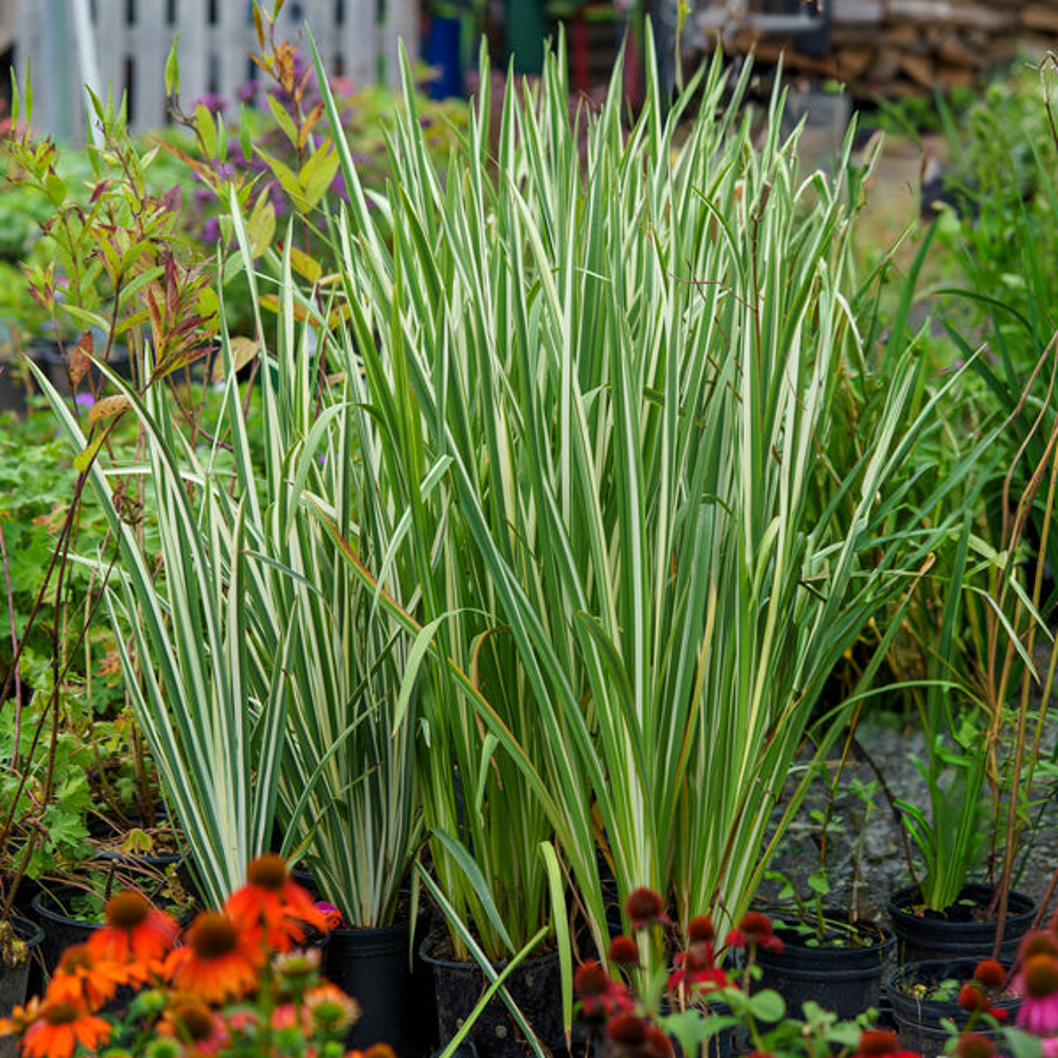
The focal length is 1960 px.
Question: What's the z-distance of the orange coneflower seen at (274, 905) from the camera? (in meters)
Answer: 1.621

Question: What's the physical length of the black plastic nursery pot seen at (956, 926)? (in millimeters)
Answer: 166

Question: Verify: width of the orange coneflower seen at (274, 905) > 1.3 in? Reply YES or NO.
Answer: YES

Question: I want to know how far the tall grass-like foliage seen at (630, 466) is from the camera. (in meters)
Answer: 2.085

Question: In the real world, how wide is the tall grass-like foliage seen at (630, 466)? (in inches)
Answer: 23.1

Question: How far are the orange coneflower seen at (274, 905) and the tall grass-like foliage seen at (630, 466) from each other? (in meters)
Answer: 0.677

